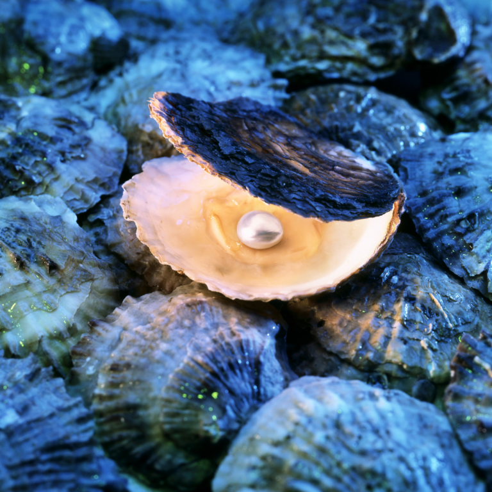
What gripper opening do I need for the scallop-like ribbed shell at [177, 380]? 6.3 centimeters
From where this photo was taken, how far away is the closed oyster shell at [344, 444]? 18.5 centimeters
